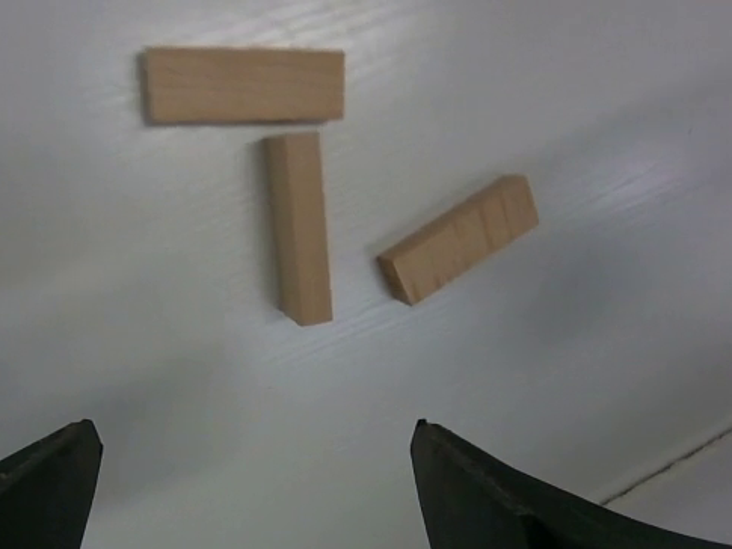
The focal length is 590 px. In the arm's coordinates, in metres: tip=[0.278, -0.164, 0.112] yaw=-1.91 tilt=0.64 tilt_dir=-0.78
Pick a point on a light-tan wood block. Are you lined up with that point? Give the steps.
Light-tan wood block: at (295, 166)
Where the gripper would land, going straight down: (181, 332)
Error right in the image ≈ 0.042 m
Error up in the image ≈ 0.066 m
Image right, in the arm's axes = (cos(yaw), sin(yaw)) = (cos(-1.91), sin(-1.91)) = (-0.333, -0.943)
Image up, in the arm's axes = (-sin(yaw), cos(yaw)) = (0.943, -0.333)
Move = error right × image right + error up × image up = 0.042 × (-0.333, -0.943) + 0.066 × (0.943, -0.333) = (0.048, -0.062) m
Target = tip + move = (0.278, -0.164) + (0.048, -0.062) = (0.326, -0.226) m
Distance to move = √(0.048² + (-0.062)²) = 0.078 m
Lined up (within 0.02 m)? 0.078 ≥ 0.02, so no
